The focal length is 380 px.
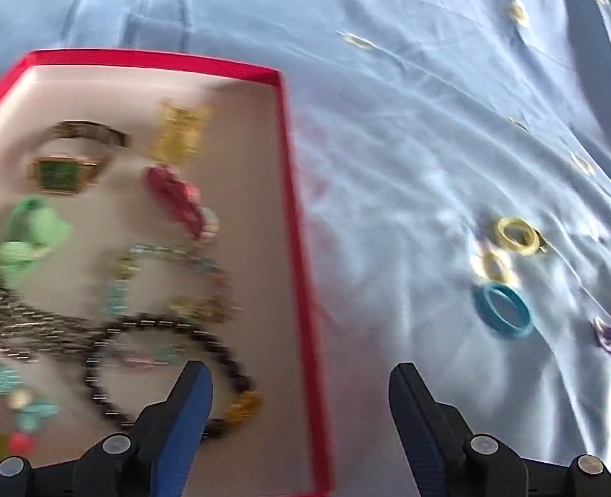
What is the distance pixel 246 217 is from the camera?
0.679ft

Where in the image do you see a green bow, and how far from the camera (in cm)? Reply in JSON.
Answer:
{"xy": [28, 236], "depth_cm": 14.9}

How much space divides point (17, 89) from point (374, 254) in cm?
28.6

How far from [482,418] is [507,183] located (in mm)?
223

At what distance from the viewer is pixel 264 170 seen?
233 millimetres

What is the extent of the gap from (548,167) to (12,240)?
0.45 m

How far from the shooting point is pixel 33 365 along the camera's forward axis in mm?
127

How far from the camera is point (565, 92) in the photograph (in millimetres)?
509

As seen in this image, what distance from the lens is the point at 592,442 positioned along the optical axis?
0.15 metres

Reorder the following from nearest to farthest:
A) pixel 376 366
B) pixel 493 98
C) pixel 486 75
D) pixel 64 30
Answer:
pixel 376 366 → pixel 64 30 → pixel 493 98 → pixel 486 75

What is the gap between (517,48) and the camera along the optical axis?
487 mm

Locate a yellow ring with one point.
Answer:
(516,235)

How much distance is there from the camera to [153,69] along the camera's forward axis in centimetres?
25.6

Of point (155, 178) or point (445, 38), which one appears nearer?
point (155, 178)

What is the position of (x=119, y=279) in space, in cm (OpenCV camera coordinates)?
(-8.7, 1.3, 16.5)

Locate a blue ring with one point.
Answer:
(501,309)

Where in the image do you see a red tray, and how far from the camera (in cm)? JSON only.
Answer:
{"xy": [299, 211], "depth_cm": 18.7}

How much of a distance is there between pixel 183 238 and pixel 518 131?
36.0cm

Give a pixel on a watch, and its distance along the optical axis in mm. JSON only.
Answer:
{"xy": [68, 169], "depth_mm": 175}

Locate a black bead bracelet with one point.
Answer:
(169,368)

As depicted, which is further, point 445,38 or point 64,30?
point 445,38

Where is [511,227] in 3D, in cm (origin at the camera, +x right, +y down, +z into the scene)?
(16.2, -1.9, 27.1)

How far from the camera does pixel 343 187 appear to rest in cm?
24.8
